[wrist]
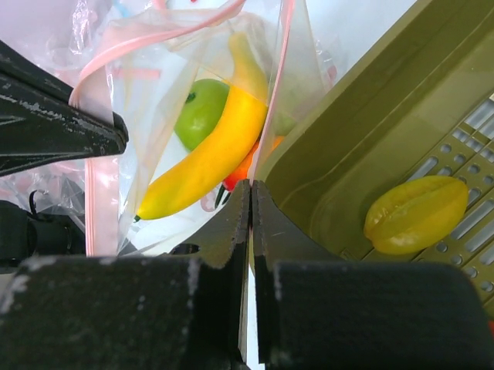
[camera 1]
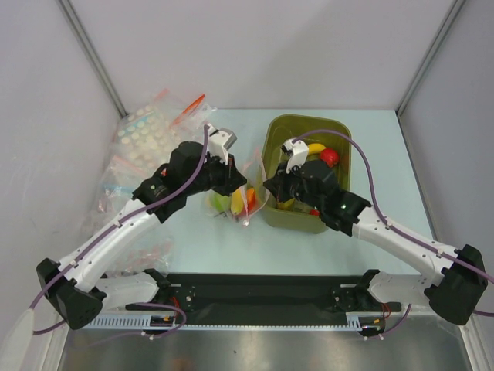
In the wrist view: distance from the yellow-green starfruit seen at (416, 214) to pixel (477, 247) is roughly 0.069 metres
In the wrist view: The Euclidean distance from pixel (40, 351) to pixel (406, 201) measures 0.296 metres.
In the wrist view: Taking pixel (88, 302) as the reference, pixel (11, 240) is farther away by 0.361 metres.
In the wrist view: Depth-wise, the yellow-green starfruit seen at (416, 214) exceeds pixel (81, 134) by 0.131 metres.
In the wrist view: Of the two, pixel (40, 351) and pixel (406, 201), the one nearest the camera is pixel (40, 351).
